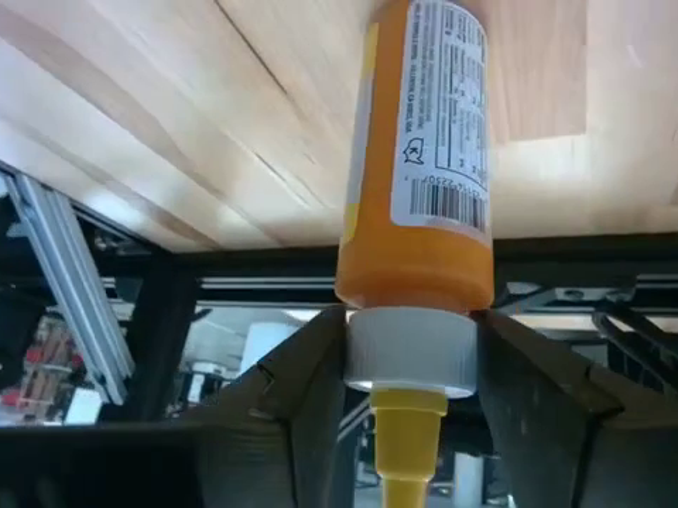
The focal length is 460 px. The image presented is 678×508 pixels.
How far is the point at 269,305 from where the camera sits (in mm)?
323

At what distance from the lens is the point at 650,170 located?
0.506 feet

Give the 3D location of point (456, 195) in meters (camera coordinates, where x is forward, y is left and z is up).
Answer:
(0.094, -0.024, 0.012)

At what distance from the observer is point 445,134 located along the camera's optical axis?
97 millimetres

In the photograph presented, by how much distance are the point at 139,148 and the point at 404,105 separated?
145mm

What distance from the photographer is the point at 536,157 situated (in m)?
0.162

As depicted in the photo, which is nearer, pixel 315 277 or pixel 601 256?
pixel 601 256

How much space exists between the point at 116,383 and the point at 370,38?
27.7 centimetres

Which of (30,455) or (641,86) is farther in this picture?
(641,86)

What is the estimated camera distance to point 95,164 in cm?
22.5

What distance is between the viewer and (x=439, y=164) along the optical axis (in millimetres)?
95

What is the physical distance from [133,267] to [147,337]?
5.2cm

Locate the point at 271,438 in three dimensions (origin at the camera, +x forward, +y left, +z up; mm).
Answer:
(53, 8, -21)

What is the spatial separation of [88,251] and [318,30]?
8.94 inches

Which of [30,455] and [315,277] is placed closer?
[30,455]

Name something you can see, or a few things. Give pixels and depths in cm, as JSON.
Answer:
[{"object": "orange bottle", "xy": [423, 155], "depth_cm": 9.5}]

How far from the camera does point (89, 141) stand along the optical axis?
0.679ft

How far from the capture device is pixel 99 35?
0.481 feet
